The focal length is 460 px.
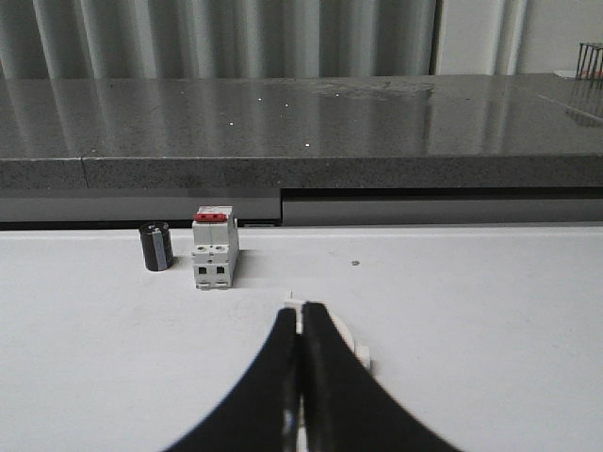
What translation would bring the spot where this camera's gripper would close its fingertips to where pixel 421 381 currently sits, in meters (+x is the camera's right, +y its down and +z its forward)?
(0.090, 0.094, 0.235)

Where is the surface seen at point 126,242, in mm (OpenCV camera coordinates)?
(-205, 33, 557)

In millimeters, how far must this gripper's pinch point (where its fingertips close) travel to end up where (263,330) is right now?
302

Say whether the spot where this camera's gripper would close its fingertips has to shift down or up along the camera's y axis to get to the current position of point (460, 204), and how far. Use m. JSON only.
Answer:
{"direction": "up", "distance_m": 0.045}

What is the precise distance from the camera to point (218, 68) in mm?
1081

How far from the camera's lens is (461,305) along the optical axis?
43.4cm

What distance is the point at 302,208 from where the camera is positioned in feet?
1.89

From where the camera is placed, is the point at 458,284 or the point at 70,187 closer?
the point at 458,284

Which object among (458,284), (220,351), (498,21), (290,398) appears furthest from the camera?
(498,21)

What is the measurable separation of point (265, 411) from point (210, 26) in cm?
108.3

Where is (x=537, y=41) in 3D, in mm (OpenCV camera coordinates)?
(506, -367, 991)

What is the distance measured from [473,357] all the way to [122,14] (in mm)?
1027

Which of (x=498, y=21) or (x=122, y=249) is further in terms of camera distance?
(x=498, y=21)

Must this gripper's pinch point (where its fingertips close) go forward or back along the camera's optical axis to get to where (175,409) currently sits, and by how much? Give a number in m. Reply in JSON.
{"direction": "forward", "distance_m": 0.217}

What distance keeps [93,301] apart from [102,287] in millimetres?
22

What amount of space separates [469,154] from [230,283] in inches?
11.83

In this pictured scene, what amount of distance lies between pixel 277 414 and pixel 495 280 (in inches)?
17.70

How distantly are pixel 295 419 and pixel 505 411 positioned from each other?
31.0cm

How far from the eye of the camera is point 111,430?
0.32m

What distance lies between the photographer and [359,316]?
1.386ft

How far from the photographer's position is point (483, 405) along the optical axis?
1.082ft

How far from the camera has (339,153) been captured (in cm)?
54.0

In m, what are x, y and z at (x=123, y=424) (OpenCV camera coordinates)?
(-0.120, 0.144, 0.322)

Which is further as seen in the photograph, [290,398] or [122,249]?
[122,249]

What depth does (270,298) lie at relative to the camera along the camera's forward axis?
451mm

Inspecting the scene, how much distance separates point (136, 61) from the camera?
1082 millimetres

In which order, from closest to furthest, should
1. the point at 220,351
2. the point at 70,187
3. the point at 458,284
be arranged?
the point at 220,351 → the point at 458,284 → the point at 70,187
